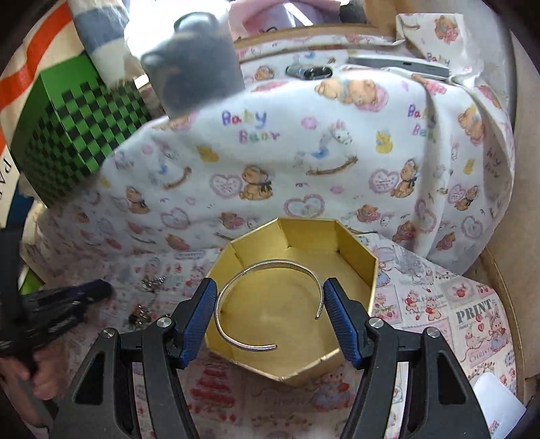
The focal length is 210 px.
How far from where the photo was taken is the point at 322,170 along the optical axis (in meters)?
0.147

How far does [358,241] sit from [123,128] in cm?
26.2

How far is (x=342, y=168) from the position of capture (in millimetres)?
143

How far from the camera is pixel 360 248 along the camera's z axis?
5.12 inches

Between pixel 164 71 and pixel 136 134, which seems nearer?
pixel 164 71

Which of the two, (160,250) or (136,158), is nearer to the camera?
(136,158)

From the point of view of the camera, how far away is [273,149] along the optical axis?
5.40 inches

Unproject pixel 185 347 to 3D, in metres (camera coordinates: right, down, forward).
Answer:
(-0.033, 0.047, 0.066)

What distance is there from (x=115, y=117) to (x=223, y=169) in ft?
0.510

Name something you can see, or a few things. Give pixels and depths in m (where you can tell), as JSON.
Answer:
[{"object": "open yellow octagonal box", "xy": [358, 250], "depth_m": 0.136}, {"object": "grey container", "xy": [192, 64], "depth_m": 0.111}, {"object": "remote", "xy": [398, 62]}, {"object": "silver open bangle", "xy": [267, 304]}]

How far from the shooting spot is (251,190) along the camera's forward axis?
17.3cm

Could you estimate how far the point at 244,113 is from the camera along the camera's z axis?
120 mm

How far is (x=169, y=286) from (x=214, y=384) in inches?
4.77

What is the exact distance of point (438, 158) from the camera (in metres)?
0.112

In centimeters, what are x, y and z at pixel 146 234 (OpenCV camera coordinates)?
(-15.4, 0.9, 22.6)

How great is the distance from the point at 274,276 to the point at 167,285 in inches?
4.90

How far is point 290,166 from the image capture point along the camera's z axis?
0.149 metres

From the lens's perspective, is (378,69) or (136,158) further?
(136,158)
